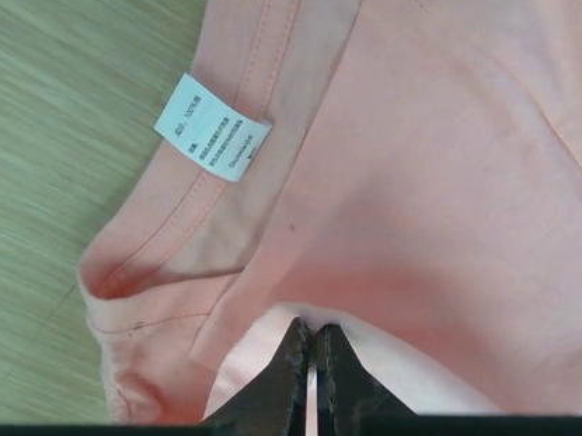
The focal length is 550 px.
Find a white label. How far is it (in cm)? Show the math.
Pixel: (198, 124)
Endpoints: (167, 103), (253, 156)
Size in pixels = sqrt((253 - 167)**2 + (156 - 103)**2) = 101 px
True size ~ 3.4 cm
Depth = focal length * true size / size in pixels = 550 * 3.4 / 101 = 18.5 cm
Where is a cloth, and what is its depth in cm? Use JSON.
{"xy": [511, 180], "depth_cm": 21.3}
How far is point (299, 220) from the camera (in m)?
0.22
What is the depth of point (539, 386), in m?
0.27
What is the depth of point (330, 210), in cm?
21.6
